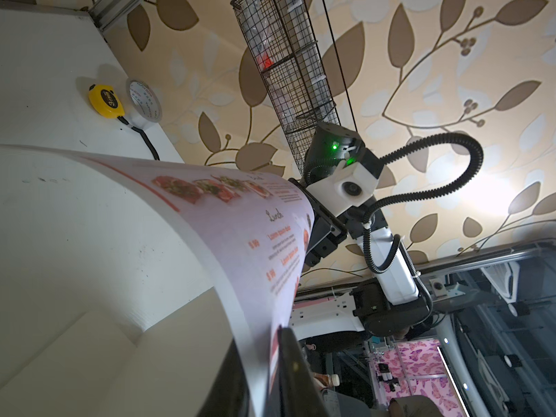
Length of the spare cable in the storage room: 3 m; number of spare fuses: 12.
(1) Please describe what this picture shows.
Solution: The picture, taken from a robot's wrist or a hand-held gripper, shows a curved printed sheet with food pictures in front of a white surface, with a second robot arm, a wire basket and leaf-patterned wallpaper beyond it.
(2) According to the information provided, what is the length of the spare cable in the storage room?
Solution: 3 m
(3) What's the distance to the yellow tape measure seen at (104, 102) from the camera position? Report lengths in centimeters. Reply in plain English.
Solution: The z-distance from the camera to the yellow tape measure seen at (104, 102) is 43.4 cm.
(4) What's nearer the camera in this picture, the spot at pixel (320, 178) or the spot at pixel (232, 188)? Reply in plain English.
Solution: Between the spot at pixel (232, 188) and the spot at pixel (320, 178), the nearer to the camera turns out to be the spot at pixel (232, 188).
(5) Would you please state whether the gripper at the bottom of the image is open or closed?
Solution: The gripper appears to be closed on the sheet.
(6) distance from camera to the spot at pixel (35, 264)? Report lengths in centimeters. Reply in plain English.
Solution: From where the picture was taken, the spot at pixel (35, 264) is about 29.0 cm away.
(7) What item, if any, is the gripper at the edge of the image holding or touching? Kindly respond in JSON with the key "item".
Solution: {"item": "printed sheet with food pictures"}
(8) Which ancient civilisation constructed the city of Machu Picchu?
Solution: The Inca civilisation
